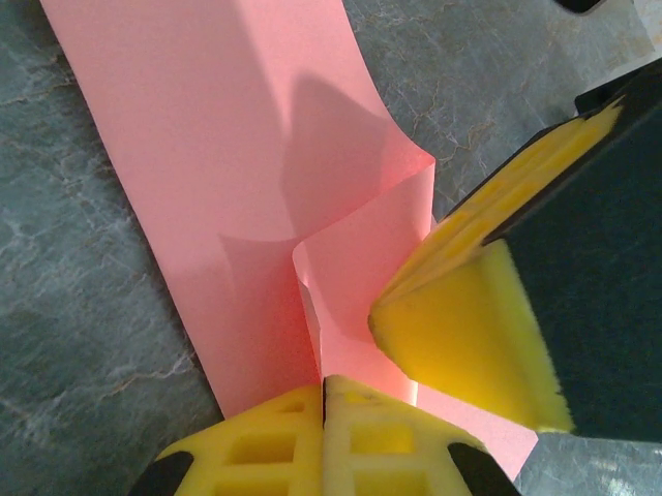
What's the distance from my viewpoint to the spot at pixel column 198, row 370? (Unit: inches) 3.4 in
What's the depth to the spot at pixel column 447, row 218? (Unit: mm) 109 mm
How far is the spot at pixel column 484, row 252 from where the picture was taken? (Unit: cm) 6.4 cm
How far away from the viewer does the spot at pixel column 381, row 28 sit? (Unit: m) 0.157 m
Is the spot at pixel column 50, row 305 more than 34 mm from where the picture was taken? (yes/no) yes
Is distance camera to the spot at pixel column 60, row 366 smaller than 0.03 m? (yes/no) no
